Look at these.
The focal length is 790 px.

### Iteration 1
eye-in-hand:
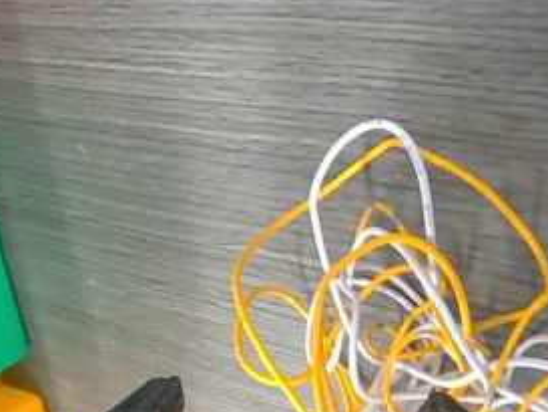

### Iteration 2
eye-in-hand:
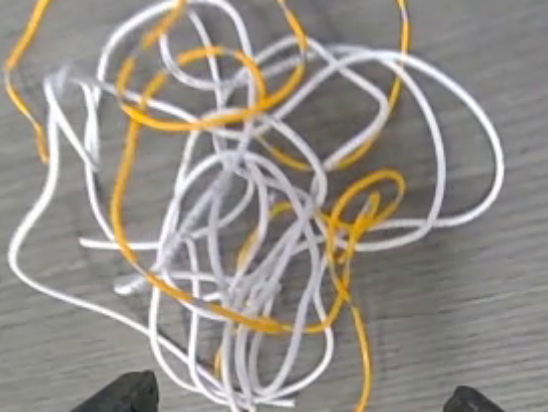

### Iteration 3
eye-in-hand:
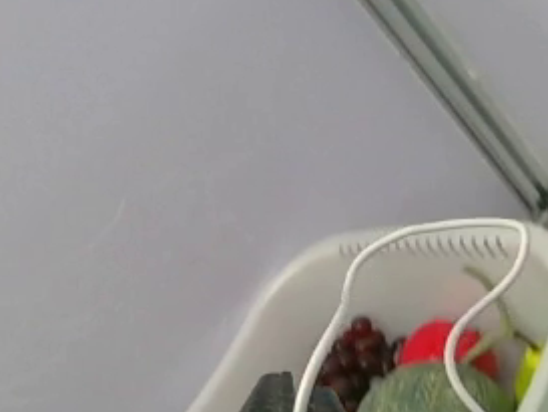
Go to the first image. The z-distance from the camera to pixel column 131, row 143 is 0.256 meters.
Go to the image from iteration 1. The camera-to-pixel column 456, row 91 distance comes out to 0.184 meters.
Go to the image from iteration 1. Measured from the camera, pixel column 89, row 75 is 0.258 meters away.
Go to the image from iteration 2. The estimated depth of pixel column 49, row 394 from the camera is 0.228 meters.
